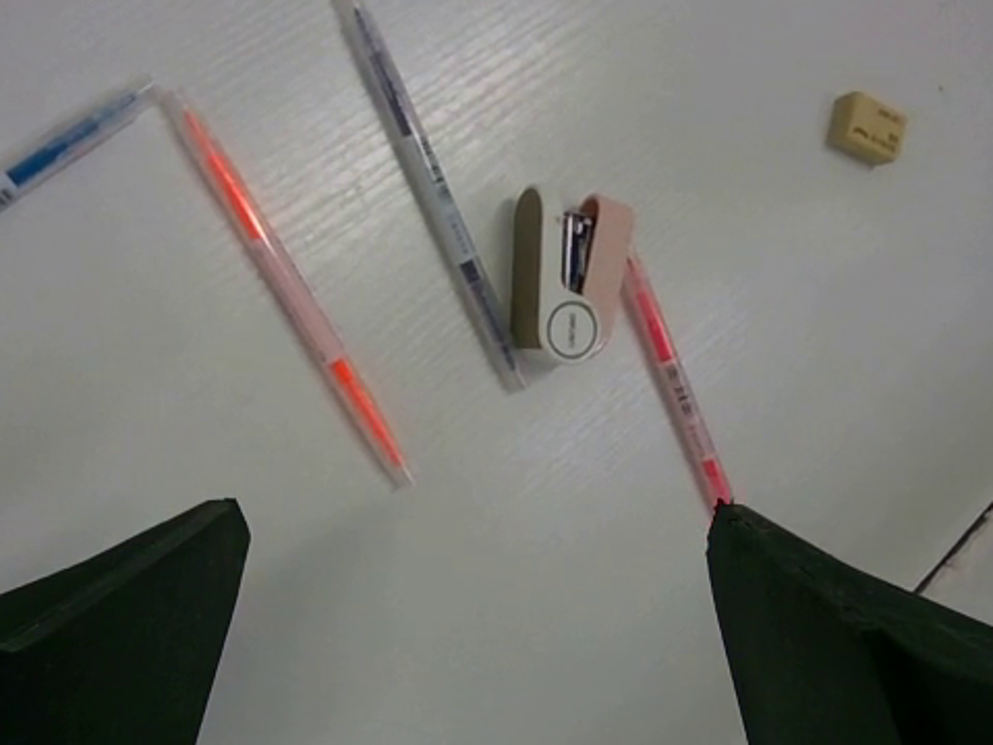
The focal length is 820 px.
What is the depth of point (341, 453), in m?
0.294
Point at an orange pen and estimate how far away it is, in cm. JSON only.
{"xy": [278, 270], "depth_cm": 27.6}
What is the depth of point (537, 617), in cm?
33.2
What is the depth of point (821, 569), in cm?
10.6
